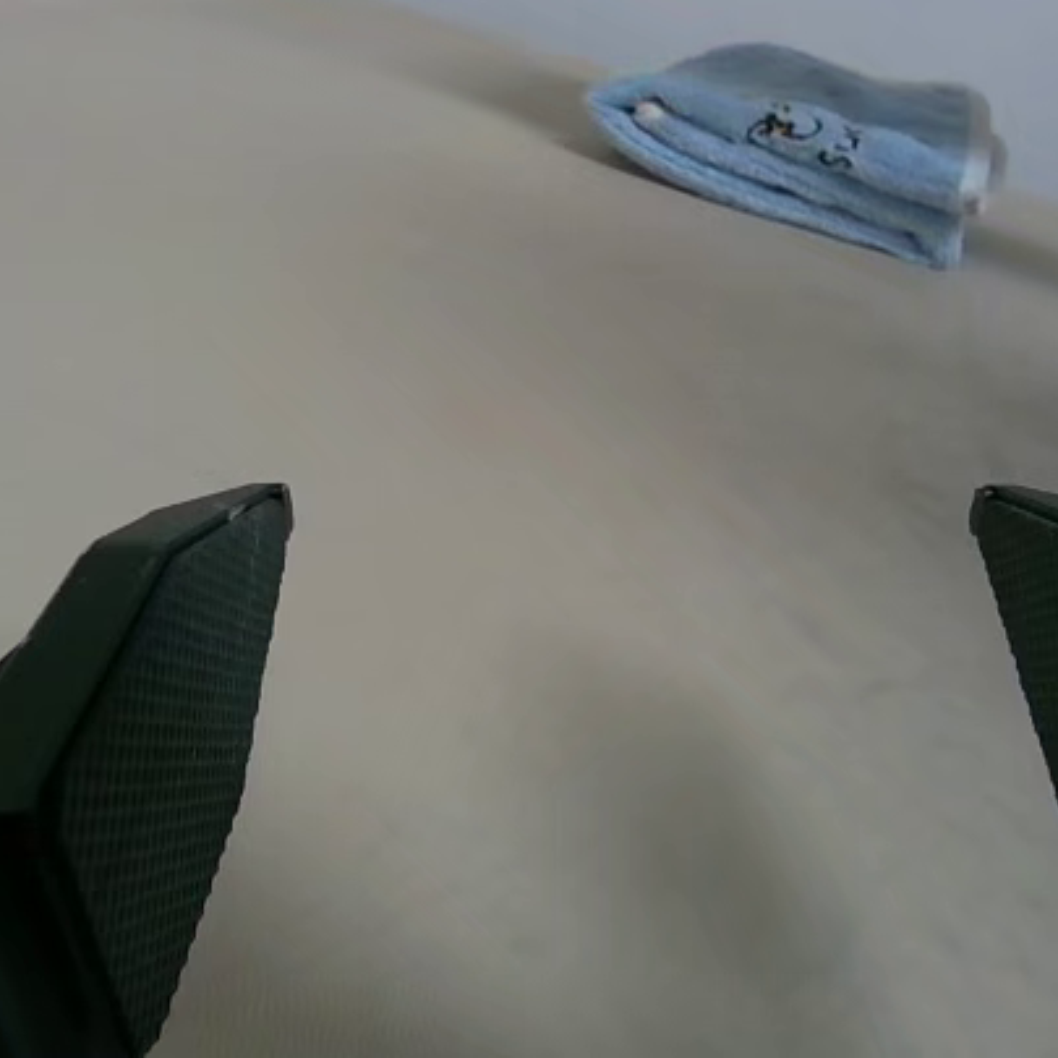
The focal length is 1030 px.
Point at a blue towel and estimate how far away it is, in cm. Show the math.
Location: (800, 142)
Endpoints: (624, 78), (989, 189)
Size in the image = √((989 - 624)² + (189 - 78)²) = 382 px
True size ≈ 14.4 cm
Distance from the camera = focal length × true size / size in the image = 1030 × 14.4 / 382 = 38.8 cm
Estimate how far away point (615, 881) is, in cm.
11.8
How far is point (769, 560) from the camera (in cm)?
18.2
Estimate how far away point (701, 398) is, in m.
0.236
